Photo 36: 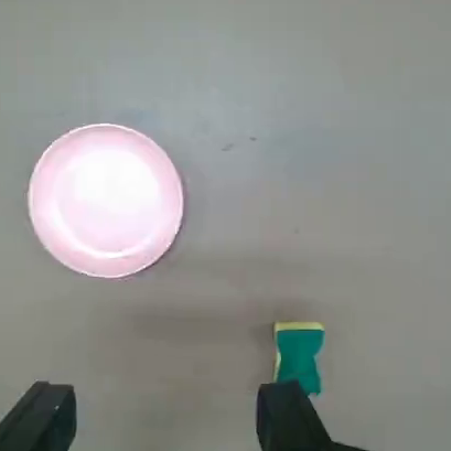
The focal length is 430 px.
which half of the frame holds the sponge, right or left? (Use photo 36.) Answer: right
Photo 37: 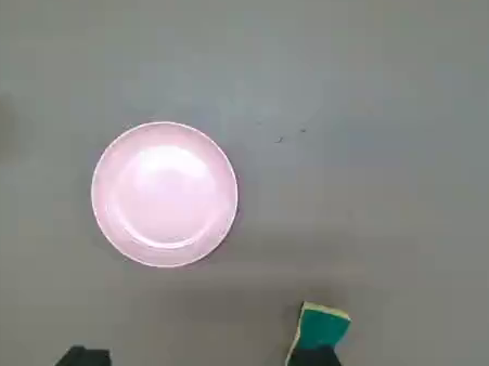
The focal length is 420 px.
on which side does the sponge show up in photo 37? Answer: right
